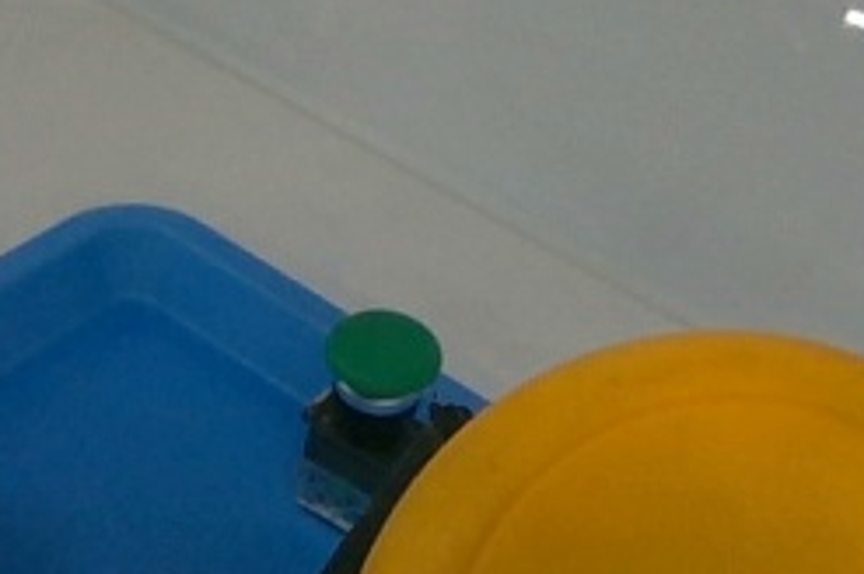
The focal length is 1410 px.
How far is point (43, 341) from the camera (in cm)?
51.9
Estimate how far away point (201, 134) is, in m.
0.66
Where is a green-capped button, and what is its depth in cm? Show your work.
Location: (386, 355)
Edge pixels: (341, 319), (418, 396)
Span in the image = √((418 - 341)² + (396 - 319)²) = 109 px
True span ≈ 3.6 cm
Distance = focal length · true span / span in the image = 1410 · 3.6 / 109 = 46.6 cm
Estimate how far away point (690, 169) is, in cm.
63.1
